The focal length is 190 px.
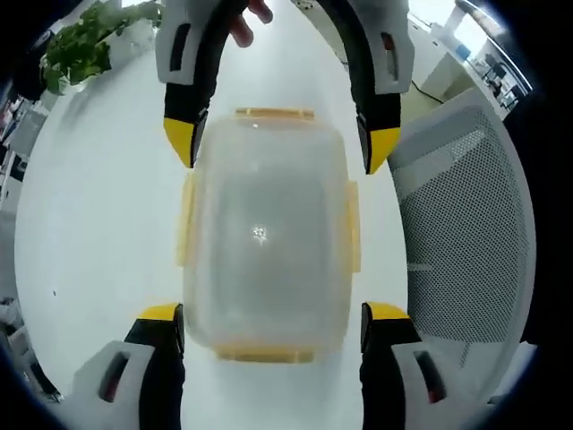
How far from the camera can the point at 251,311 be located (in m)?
0.170

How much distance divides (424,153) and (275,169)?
0.631ft

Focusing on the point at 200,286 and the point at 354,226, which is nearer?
the point at 200,286

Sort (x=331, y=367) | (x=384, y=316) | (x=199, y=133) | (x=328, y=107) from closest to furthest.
(x=384, y=316), (x=199, y=133), (x=331, y=367), (x=328, y=107)

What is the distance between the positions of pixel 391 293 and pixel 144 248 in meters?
0.289

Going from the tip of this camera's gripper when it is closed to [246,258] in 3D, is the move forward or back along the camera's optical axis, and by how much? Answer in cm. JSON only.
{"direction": "forward", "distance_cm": 5.6}

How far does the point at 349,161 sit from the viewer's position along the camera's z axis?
210mm

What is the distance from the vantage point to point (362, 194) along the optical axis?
0.202 meters

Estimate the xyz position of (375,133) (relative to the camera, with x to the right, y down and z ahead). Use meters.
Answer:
(0.055, -0.049, 0.093)

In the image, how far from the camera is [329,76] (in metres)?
0.244

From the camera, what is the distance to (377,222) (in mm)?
197

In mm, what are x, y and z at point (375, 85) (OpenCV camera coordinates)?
(48, -67, 70)

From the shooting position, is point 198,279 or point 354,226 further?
point 354,226

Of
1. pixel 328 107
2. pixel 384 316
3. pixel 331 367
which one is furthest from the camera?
pixel 328 107

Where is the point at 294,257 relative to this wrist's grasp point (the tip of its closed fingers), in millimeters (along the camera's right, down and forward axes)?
(15, -11, 59)

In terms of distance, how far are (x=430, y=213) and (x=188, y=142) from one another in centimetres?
27.1

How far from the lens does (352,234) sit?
0.630ft

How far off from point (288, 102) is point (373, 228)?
19.4 cm

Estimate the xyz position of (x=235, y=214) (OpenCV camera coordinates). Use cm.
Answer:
(-4.7, -0.3, 18.9)

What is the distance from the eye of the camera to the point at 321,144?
21.2 cm

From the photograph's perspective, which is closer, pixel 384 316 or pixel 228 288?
pixel 384 316

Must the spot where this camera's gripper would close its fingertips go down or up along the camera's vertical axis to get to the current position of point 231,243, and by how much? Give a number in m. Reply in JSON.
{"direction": "up", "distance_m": 0.025}

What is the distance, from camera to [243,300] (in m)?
0.172

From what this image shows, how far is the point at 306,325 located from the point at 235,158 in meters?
0.195

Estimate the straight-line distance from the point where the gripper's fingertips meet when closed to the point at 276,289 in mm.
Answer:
55

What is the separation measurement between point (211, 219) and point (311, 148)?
13.7 cm

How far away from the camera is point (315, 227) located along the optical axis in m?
0.191
